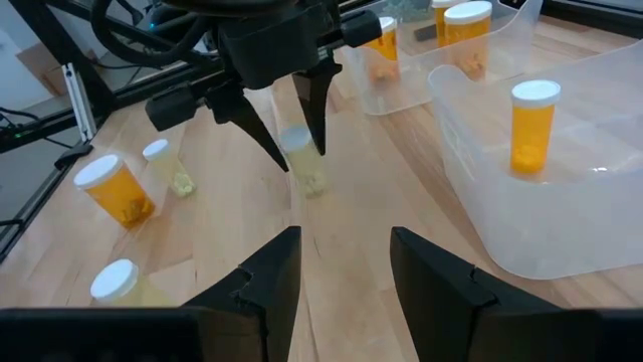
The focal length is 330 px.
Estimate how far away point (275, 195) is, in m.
0.31
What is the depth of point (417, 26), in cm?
50.7
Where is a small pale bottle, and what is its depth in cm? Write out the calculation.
Pixel: (301, 160)
Edge pixels: (290, 166), (318, 153)
Size in pixels = √((318 − 290)² + (166 − 153)²) = 31 px
True size ≈ 2.6 cm
Depth = focal length × true size ÷ size in pixels = 330 × 2.6 ÷ 31 = 27.7 cm
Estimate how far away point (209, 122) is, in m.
0.49
